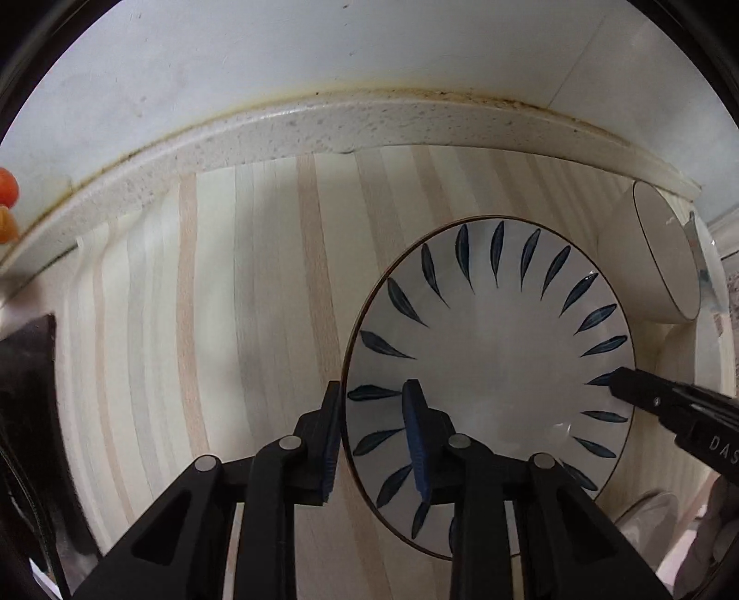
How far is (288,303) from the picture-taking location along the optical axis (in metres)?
0.148

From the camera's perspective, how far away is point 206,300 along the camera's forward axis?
145 mm

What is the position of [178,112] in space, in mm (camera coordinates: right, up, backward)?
(-123, 129, -113)

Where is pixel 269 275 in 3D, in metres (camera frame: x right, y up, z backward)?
(-0.057, 0.021, -0.151)

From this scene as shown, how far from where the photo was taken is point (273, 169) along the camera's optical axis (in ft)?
0.549

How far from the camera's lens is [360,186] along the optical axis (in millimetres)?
168

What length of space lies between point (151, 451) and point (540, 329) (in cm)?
25.0

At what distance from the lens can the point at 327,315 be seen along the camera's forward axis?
0.484 feet

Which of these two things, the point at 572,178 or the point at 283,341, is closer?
the point at 283,341

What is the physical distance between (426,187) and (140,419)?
9.49 inches

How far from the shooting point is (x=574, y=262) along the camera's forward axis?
0.136 m

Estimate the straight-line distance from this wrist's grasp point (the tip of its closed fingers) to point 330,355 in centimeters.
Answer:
2.8

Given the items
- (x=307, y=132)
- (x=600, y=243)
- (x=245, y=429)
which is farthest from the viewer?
(x=600, y=243)

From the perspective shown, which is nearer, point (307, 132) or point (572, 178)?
point (307, 132)

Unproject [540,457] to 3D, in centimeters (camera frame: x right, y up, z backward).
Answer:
(4.9, -4.2, -6.3)

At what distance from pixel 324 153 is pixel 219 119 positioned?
0.080 m

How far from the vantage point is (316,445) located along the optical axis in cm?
7.7

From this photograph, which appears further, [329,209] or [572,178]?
[572,178]

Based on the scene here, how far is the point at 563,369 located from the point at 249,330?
0.185 m

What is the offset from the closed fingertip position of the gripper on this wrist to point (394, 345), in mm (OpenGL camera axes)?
(11, 19, -2)

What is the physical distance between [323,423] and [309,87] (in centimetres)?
18.6

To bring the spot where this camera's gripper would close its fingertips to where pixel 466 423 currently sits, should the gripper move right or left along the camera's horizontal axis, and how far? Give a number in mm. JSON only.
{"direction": "right", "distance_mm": 50}

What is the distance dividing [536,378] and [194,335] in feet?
0.653

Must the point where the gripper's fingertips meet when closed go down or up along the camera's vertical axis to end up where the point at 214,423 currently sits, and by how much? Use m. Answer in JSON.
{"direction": "down", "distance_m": 0.026}

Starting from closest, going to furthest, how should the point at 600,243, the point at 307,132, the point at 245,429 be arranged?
the point at 245,429 < the point at 307,132 < the point at 600,243

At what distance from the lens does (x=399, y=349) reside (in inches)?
5.26

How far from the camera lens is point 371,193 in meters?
0.168
